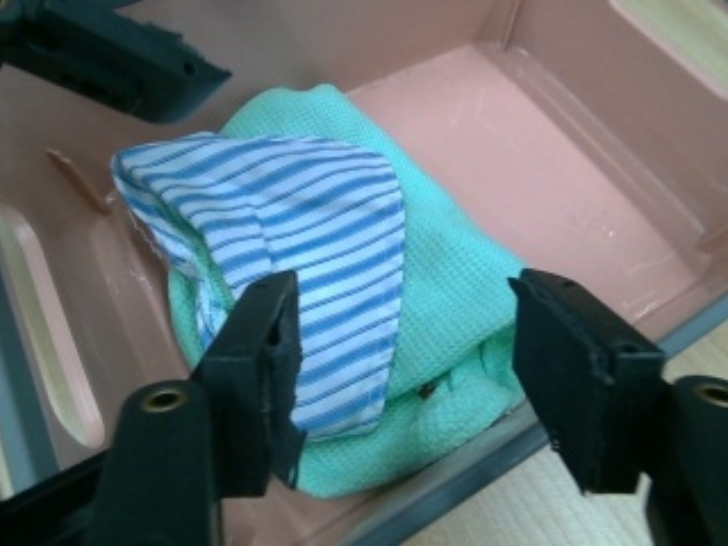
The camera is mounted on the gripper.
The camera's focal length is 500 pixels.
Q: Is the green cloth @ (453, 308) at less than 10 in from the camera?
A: Yes.
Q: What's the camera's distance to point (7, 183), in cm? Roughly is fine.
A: ~17 cm.
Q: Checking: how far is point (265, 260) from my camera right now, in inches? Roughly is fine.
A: ~7 in.
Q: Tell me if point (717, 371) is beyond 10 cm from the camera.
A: Yes.
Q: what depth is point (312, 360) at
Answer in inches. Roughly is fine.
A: ~7 in.
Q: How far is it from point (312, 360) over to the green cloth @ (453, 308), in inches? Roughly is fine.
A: ~2 in.
